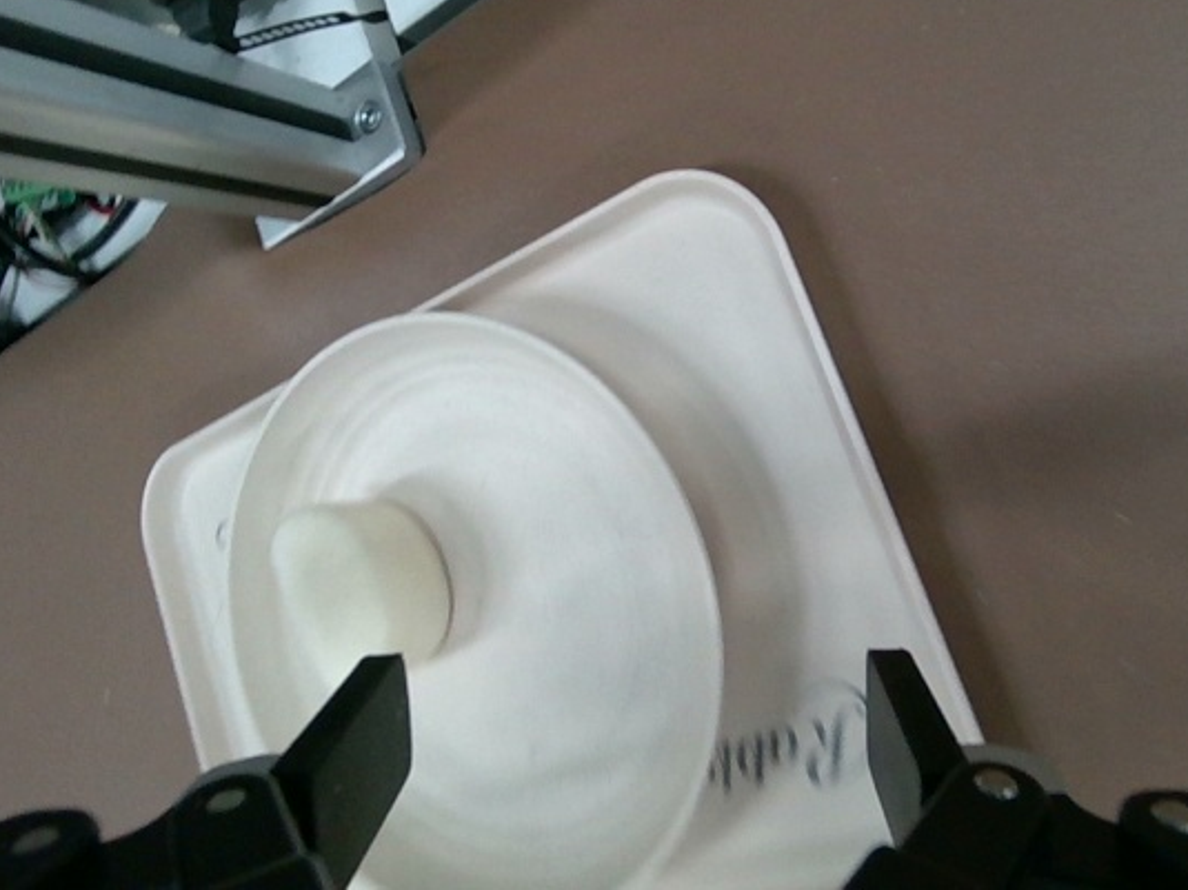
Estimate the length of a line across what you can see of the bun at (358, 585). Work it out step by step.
True span ≈ 5.9 cm
Opposite edges: (279, 605), (443, 565)
Apparent span = √((443 − 279)² + (605 − 565)²) = 169 px
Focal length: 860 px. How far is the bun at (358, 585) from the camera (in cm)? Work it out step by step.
Depth = focal length × true span / apparent span = 860 × 5.9 / 169 = 30.0 cm
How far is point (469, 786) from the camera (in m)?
0.307
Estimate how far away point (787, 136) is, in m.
0.258
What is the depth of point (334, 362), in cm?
30.3
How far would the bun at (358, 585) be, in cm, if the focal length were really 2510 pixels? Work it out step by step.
Depth = focal length × true span / apparent span = 2510 × 5.9 / 169 = 87.6 cm
